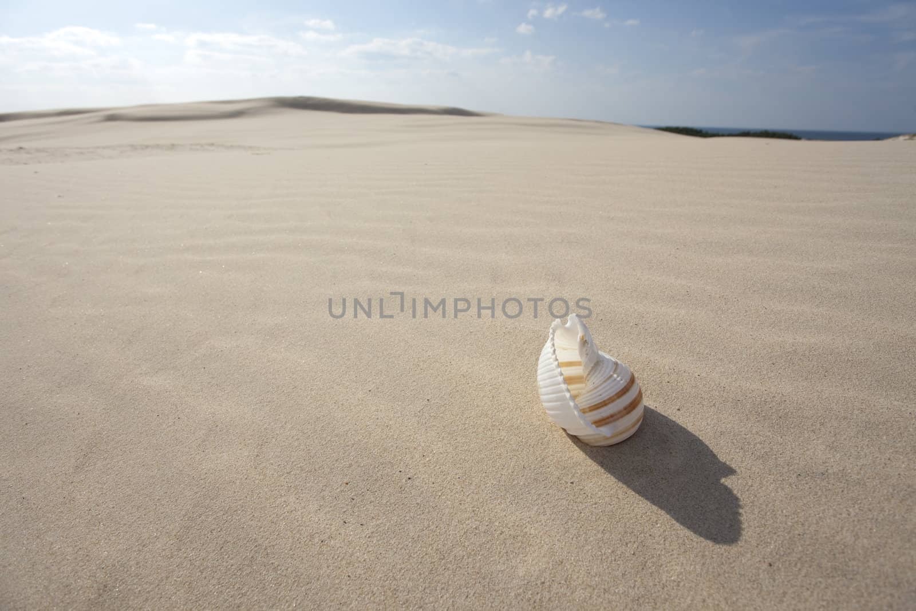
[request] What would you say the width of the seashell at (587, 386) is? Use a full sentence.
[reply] For the seashell at (587, 386), the width is 5.4 centimetres.
